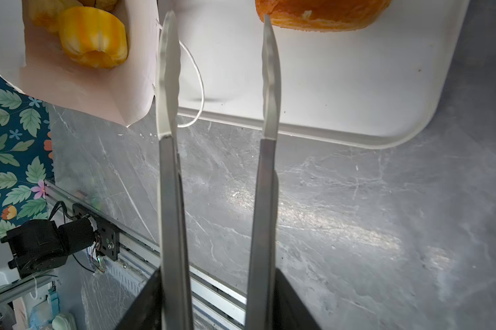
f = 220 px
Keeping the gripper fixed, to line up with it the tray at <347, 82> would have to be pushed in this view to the left.
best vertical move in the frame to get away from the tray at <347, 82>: down
